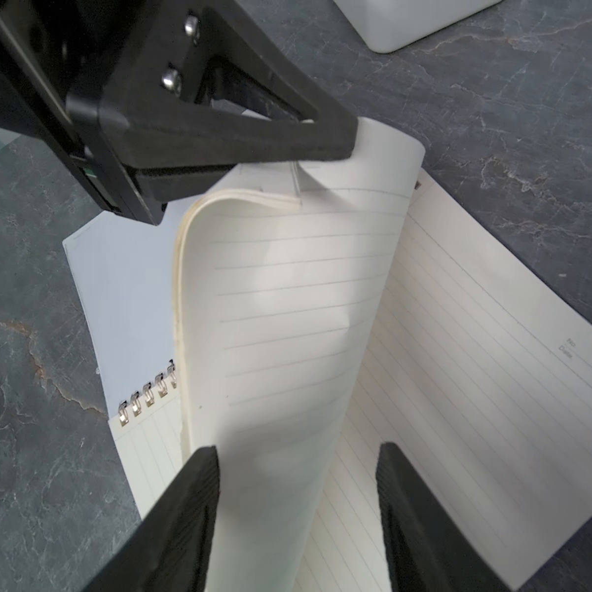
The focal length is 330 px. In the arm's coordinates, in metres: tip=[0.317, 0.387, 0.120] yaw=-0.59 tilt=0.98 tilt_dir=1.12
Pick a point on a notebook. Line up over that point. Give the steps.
Notebook: pixel (420, 346)
Spot straight below the gripper: (315, 477)
Error right in the picture ≈ 0.055 m
Error up in the picture ≈ 0.067 m
Picture right, in the arm's axes = (cos(yaw), sin(yaw)) = (cos(-0.59), sin(-0.59)) = (0.831, -0.556)
Picture up, in the arm's axes = (-sin(yaw), cos(yaw)) = (0.556, 0.831)
Move = error right × picture right + error up × picture up = 0.055 × (0.831, -0.556) + 0.067 × (0.556, 0.831) = (0.083, 0.025) m
Goal = tip + move = (0.317, 0.387) + (0.083, 0.025) = (0.400, 0.412) m
Distance to move = √(0.083² + 0.025²) = 0.087 m
Already lined up (within 0.02 m)? 0.087 ≥ 0.02, so no
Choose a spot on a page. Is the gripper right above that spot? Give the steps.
Page: pixel (288, 239)
Spot straight below the gripper: (315, 477)
Error right in the picture ≈ -0.001 m
Error up in the picture ≈ 0.066 m
Picture right, in the arm's axes = (cos(yaw), sin(yaw)) = (cos(-0.59), sin(-0.59)) = (0.831, -0.556)
Picture up, in the arm's axes = (-sin(yaw), cos(yaw)) = (0.556, 0.831)
Move = error right × picture right + error up × picture up = -0.001 × (0.831, -0.556) + 0.066 × (0.556, 0.831) = (0.036, 0.055) m
Goal = tip + move = (0.317, 0.387) + (0.036, 0.055) = (0.353, 0.442) m
Distance to move = √(0.036² + 0.055²) = 0.066 m
Lined up (within 0.02 m)? 0.066 ≥ 0.02, so no
